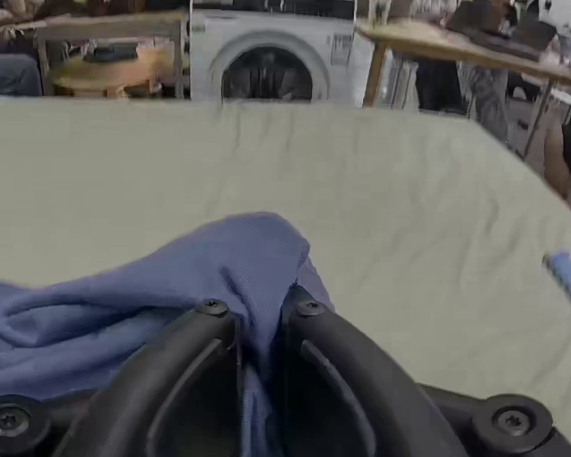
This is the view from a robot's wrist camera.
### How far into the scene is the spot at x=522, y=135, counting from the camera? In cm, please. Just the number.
231.0

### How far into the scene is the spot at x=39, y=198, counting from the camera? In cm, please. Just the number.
43.5

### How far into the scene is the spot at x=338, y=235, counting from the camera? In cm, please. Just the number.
46.6

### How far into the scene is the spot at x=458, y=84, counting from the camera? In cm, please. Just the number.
166.6

